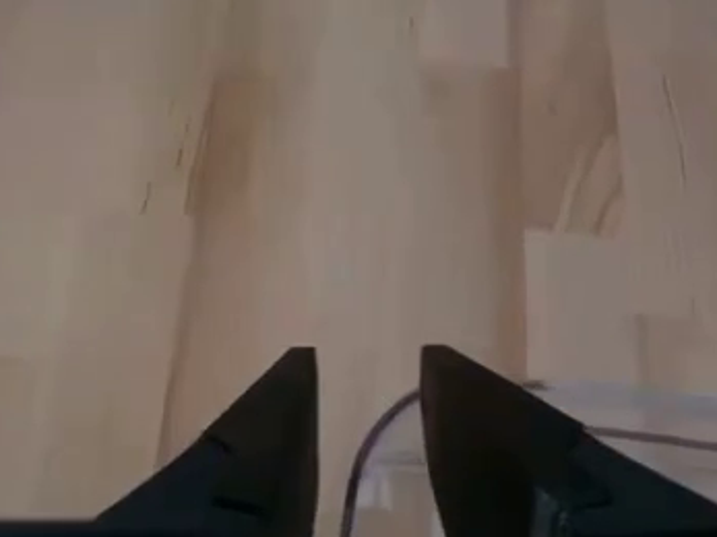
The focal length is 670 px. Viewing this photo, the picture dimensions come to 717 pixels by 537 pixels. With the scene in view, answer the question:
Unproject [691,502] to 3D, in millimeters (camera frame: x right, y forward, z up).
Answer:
(30, 63, -21)

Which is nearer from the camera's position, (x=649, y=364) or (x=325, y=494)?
(x=325, y=494)

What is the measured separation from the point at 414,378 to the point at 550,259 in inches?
3.15

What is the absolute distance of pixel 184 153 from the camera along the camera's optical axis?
0.278 m

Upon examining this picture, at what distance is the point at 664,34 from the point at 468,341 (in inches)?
7.58

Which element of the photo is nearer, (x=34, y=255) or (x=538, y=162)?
(x=34, y=255)

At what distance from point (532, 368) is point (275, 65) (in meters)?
0.171

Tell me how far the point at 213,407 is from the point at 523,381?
0.121 meters

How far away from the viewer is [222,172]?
0.913ft

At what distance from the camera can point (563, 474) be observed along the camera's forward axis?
6.6 centimetres

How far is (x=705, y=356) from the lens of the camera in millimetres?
287

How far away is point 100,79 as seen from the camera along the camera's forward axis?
0.283 m

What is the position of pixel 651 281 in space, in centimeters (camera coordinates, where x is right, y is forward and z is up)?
(12.3, 29.4, -0.6)

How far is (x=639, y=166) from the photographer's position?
313 mm

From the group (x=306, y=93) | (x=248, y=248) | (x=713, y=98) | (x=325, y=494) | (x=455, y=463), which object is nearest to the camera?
(x=455, y=463)

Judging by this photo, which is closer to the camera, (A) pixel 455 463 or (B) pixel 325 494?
(A) pixel 455 463

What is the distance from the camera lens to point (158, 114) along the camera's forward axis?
11.10 inches

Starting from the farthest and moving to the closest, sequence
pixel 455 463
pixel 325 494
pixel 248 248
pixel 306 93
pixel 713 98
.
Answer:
pixel 713 98 > pixel 306 93 > pixel 248 248 > pixel 325 494 > pixel 455 463

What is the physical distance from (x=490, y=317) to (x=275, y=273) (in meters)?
0.089

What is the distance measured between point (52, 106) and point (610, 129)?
24.9 cm

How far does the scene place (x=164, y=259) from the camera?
26.2 cm

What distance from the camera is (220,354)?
0.254 m

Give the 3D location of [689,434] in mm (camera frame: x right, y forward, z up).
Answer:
(129, 274, -65)
